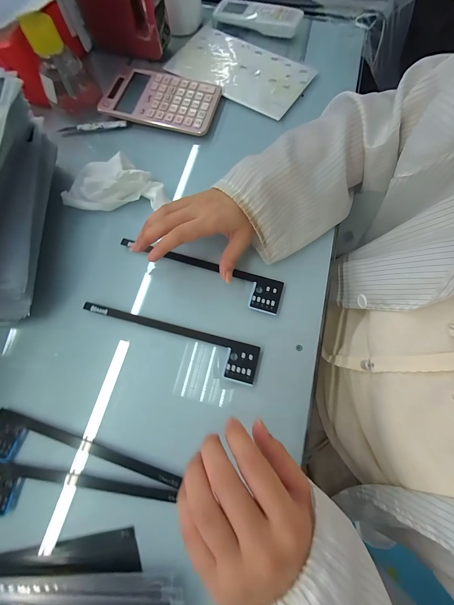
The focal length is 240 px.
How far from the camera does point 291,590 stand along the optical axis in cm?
15.0

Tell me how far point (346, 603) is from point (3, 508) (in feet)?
1.02

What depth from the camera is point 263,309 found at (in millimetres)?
300

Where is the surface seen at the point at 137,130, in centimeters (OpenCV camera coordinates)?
(-14.3, -27.6, 39.2)

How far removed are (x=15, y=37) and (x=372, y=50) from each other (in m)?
0.58

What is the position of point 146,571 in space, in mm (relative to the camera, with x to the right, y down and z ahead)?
(-72, 242, 219)

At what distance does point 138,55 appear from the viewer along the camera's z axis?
43.7 cm

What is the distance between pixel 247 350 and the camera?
28.6 centimetres

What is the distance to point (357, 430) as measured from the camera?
299 mm

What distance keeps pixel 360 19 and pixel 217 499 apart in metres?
0.75

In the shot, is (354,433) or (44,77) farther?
(44,77)

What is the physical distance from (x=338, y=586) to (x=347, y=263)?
31.4 centimetres

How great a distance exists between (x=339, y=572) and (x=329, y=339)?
25.2 cm

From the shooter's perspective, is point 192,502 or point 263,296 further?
point 263,296

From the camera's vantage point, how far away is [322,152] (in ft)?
0.92

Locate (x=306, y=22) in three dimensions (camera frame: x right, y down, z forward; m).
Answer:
(0.147, -0.515, 0.448)

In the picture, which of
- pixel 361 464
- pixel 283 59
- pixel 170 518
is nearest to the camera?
pixel 170 518

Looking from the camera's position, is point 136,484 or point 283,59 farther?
point 283,59

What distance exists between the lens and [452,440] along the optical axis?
18.7cm

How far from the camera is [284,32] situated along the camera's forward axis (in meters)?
0.43

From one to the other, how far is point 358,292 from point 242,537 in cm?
26.4

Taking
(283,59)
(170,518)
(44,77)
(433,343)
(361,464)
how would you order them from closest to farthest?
(433,343)
(170,518)
(361,464)
(44,77)
(283,59)

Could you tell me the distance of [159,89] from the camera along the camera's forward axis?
393 millimetres
